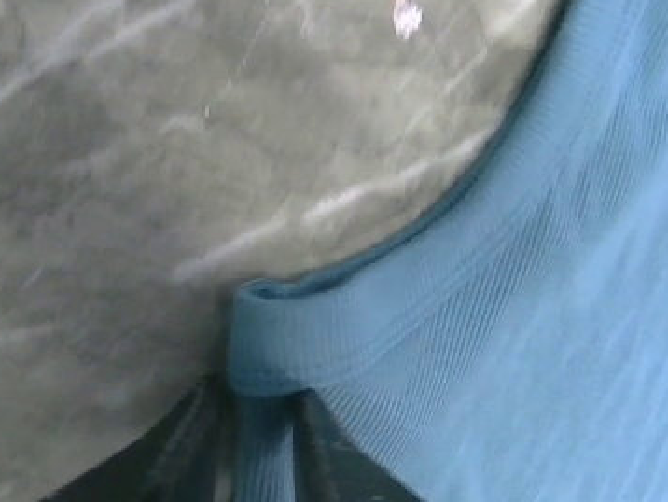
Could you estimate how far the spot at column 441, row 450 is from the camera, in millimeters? Roughly 193 millimeters
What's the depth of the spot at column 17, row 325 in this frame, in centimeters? Roughly 12.4 centimeters
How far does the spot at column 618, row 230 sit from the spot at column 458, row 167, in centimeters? Roughly 6.1 centimeters
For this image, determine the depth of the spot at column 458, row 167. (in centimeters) Roughly 16.2 centimeters
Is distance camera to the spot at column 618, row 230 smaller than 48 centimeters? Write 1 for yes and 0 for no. 1
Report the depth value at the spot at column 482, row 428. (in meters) Roughly 0.198 meters
